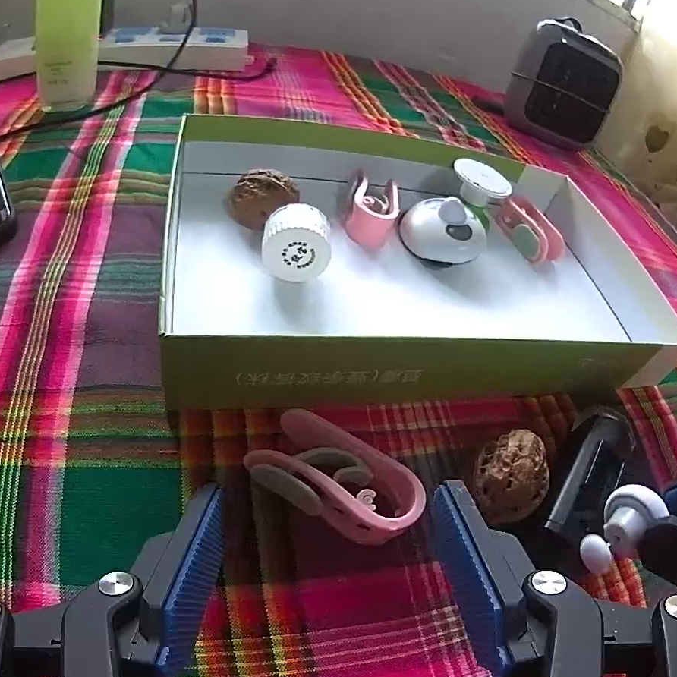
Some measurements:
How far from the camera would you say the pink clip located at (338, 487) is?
0.124 meters
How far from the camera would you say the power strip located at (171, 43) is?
0.310 meters
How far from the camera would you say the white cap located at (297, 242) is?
0.171 meters
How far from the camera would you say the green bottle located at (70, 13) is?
0.200 meters
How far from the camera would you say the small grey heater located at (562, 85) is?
0.362 meters
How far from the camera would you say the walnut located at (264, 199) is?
0.188 meters
